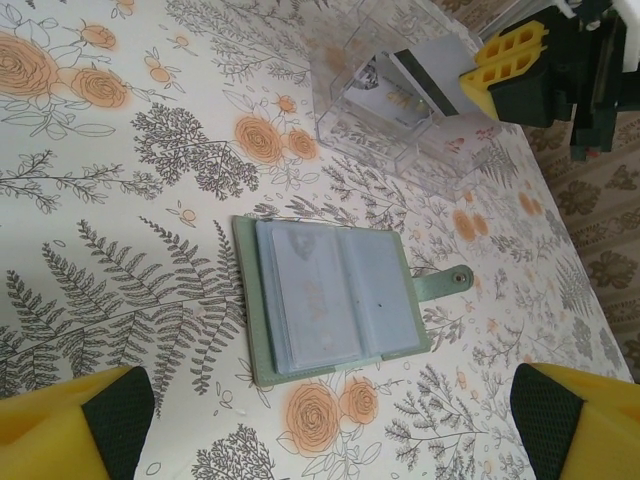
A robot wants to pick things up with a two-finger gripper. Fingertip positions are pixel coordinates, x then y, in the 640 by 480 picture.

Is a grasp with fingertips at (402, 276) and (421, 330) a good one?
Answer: No

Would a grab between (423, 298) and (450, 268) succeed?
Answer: Yes

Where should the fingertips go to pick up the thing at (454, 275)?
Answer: [[427, 262], [446, 311]]

